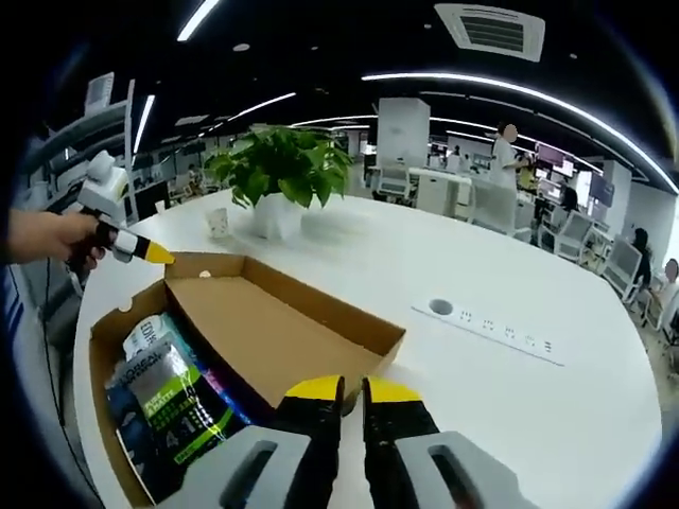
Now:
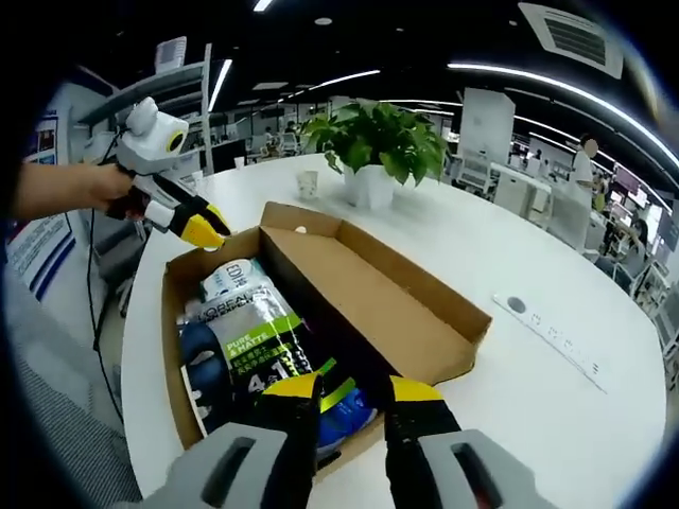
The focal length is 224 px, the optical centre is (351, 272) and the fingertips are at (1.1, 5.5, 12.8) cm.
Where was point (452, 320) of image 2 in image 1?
[363, 340]
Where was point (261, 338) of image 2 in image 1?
[169, 395]
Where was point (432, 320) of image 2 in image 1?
[342, 344]
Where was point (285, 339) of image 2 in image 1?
[190, 393]
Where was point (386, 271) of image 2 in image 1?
[293, 303]
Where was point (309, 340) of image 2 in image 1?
[209, 392]
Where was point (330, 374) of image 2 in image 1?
[230, 422]
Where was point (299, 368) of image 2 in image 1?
[203, 421]
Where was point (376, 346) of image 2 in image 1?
[259, 391]
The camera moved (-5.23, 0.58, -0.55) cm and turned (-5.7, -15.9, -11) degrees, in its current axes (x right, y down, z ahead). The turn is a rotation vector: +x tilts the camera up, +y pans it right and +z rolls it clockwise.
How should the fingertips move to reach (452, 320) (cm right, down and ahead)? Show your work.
In image 1: (363, 340)
Lens distortion: too large to triangulate
Depth ≈ 25.4 cm
Right of the camera ≈ 12.6 cm
Down from the camera ≈ 6.0 cm
From the fingertips = (right, down, depth) − fingertips = (12.6, 6.0, 25.4) − (1.1, 5.5, 12.8) = (11.5, 0.5, 12.6) cm
Is that point where the fingertips would close? no
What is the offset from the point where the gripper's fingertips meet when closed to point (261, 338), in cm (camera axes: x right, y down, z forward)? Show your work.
In image 1: (169, 395)
Lens distortion: too large to triangulate
Depth ≈ 17.5 cm
Right of the camera ≈ -7.7 cm
Down from the camera ≈ 5.7 cm
From the fingertips = (right, down, depth) − fingertips = (-7.7, 5.7, 17.5) − (1.1, 5.5, 12.8) = (-8.8, 0.2, 4.7) cm
Is that point where the fingertips would close? no
